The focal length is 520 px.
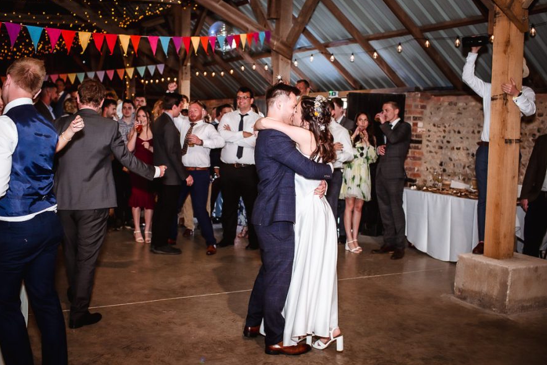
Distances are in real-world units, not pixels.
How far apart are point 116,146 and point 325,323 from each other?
1.77m

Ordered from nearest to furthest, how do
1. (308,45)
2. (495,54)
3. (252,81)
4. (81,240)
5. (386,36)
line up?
(81,240)
(495,54)
(386,36)
(308,45)
(252,81)

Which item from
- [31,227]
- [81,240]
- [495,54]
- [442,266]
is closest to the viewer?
[31,227]

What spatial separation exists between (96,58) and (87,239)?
1503cm

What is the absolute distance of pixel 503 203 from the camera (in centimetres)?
410

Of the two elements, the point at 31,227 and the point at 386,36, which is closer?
the point at 31,227

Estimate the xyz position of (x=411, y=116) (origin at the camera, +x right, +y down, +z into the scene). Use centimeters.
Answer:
(238, -114, 892)

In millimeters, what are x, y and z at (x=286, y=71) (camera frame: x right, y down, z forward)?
(215, -1800, 8354)

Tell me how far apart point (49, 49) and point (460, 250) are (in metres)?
14.7

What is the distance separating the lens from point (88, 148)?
3365 mm

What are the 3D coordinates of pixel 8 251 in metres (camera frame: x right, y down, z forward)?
(-1.12, 0.29, 2.17)

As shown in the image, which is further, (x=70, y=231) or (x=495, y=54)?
(x=495, y=54)

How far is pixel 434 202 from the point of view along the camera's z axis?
5.95m

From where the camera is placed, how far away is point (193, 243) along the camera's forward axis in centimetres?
617

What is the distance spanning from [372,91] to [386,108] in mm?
4746

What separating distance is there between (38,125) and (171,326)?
69.2 inches

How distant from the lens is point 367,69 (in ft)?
33.7

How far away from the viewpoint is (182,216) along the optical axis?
23.8 ft

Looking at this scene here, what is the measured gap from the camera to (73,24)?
1437 cm

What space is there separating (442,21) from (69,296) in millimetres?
6485

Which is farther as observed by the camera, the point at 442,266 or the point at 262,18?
the point at 262,18

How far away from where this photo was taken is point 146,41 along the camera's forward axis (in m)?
14.0

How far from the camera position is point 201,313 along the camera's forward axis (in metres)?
3.74
